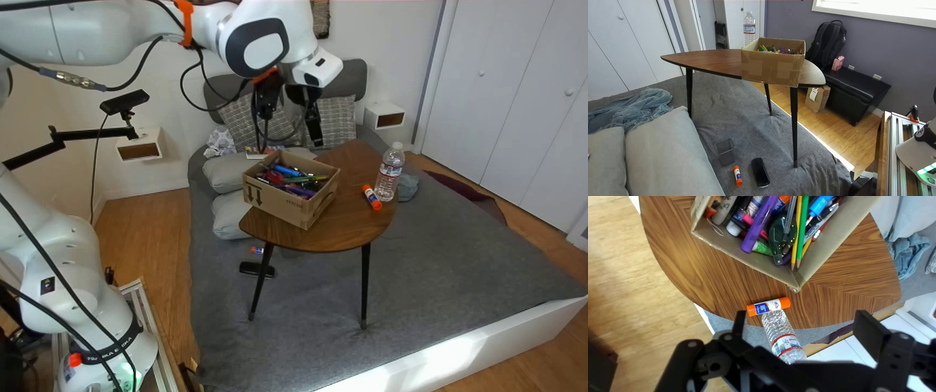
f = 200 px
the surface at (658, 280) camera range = 137.8 cm
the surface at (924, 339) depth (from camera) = 181.2 cm
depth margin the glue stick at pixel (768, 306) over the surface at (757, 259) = 14.3 cm
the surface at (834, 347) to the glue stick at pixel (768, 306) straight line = 181.7 cm
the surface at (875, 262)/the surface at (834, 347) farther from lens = the surface at (834, 347)
